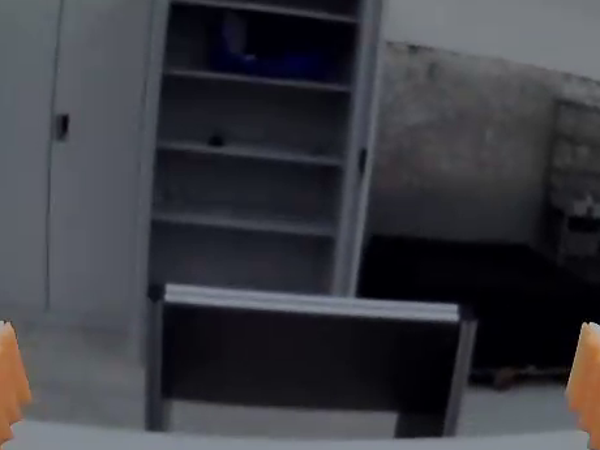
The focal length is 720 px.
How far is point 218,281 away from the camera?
3.927 m

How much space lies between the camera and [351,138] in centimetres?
345.3

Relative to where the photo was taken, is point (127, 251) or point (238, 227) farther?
point (238, 227)

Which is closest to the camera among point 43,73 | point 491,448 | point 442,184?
point 491,448

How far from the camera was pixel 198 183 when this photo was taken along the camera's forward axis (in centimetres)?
392.3

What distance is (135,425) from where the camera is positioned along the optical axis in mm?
2612

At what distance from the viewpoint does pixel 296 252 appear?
3.938m

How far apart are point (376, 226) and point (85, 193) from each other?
5.541ft

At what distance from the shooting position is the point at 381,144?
4.075 m

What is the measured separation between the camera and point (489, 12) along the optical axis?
3926 millimetres

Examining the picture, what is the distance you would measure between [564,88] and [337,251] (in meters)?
1.824

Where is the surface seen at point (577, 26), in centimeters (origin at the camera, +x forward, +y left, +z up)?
(401.3, -171.8, 123.3)

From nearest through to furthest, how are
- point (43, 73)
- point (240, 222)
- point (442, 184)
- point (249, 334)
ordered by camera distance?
point (249, 334)
point (43, 73)
point (240, 222)
point (442, 184)

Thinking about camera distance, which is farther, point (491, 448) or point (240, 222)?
point (240, 222)

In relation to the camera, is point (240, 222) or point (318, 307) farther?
point (240, 222)

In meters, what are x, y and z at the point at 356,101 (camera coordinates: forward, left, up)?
(3.378, -0.269, 0.588)

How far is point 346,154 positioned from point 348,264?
587 millimetres

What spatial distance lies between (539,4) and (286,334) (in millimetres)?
3135

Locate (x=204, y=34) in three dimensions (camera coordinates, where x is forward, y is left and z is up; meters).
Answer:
(3.698, 0.512, 1.015)

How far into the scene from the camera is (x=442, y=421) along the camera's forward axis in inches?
68.87

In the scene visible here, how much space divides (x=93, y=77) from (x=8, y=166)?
0.633m

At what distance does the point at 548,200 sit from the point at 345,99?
1.469 meters

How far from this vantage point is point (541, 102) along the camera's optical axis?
13.486 ft
